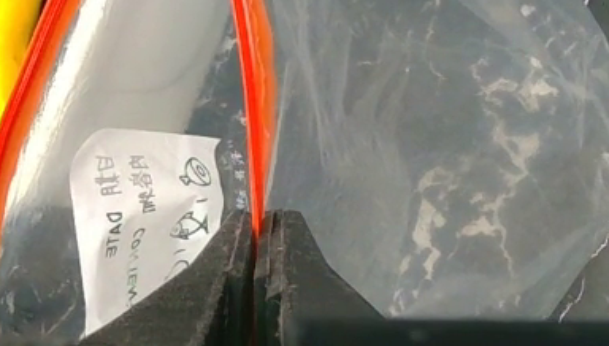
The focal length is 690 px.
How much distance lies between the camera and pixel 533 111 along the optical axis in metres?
0.27

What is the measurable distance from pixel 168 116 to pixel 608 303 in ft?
0.93

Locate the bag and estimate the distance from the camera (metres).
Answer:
[417, 121], 0.283 metres

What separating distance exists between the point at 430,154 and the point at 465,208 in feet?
0.08

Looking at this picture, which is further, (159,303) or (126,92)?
(126,92)

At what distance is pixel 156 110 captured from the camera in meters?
0.44

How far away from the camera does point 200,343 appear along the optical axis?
0.257 ft

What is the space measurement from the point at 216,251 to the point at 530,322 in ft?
0.29

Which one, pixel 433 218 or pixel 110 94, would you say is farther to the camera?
pixel 110 94

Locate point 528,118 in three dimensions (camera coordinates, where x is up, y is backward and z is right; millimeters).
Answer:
(22, -270, 88)

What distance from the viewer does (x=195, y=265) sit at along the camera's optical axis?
112 mm

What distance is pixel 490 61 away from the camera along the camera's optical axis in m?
0.28

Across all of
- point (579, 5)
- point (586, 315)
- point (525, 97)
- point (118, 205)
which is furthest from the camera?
point (579, 5)

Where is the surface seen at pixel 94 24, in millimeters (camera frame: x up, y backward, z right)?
(77, -351, -109)

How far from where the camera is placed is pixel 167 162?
0.17 metres

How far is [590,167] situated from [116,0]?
247 millimetres

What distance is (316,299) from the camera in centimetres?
9.6

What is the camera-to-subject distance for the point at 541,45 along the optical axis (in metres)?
0.28
